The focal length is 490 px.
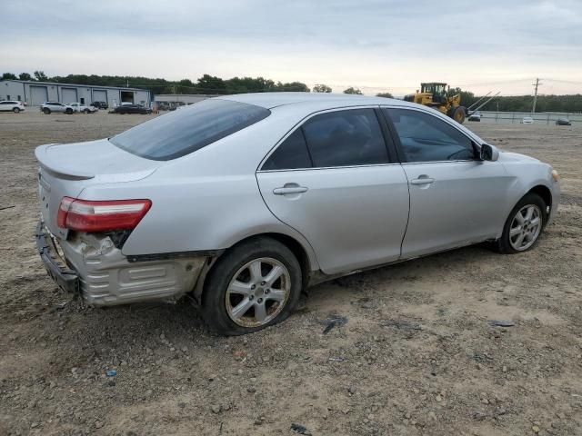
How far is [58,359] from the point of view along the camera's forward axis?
119 inches

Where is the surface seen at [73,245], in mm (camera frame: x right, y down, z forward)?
(-1235, 157, 2797)

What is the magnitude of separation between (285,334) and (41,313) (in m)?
1.80

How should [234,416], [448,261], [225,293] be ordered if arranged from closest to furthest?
[234,416] < [225,293] < [448,261]

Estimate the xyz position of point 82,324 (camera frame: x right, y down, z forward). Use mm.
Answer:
(-1460, 748, 3451)

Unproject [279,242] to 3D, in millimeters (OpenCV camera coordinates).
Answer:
(-75, 166, 3266)

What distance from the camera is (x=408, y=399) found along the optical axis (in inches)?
106

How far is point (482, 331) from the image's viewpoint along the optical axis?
11.2 feet

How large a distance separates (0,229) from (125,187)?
12.2ft

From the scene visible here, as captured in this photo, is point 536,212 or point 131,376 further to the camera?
point 536,212

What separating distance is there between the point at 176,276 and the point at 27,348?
1.14 metres

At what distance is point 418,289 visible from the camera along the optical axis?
414cm

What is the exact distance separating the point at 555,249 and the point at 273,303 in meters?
3.39

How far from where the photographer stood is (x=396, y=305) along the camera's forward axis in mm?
3822

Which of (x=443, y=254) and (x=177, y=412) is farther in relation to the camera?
(x=443, y=254)

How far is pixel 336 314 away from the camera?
12.0 ft

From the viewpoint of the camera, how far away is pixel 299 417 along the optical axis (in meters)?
2.55

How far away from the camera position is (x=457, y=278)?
4.39m

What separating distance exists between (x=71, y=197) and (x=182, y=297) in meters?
0.88

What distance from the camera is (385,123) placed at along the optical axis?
384cm

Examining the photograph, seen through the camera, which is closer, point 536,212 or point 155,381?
point 155,381

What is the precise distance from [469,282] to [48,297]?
11.4ft

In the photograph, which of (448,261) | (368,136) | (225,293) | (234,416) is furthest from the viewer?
(448,261)
